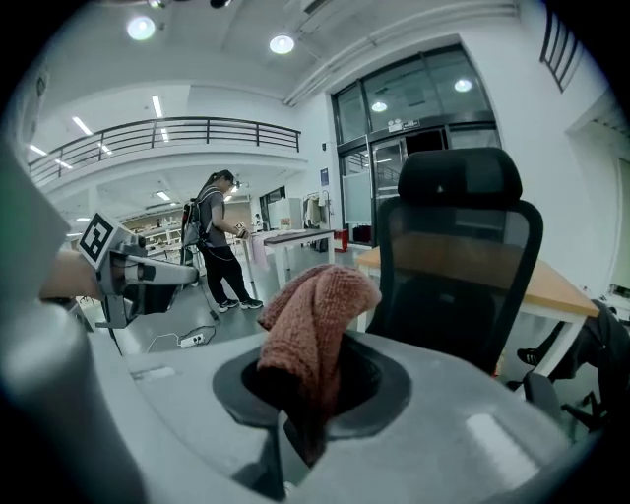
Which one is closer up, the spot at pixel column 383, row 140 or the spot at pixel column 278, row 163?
the spot at pixel column 383, row 140

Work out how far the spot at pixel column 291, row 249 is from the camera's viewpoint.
approx. 4.10 m

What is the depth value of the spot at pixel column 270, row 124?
approx. 3.10 m

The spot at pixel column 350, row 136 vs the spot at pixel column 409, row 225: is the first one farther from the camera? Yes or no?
yes

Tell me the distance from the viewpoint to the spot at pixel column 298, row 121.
approx. 3.60 m

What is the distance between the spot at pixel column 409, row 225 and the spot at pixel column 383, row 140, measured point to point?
approx. 3.22 m

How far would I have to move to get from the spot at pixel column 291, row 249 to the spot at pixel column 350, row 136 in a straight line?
approx. 3.31 m

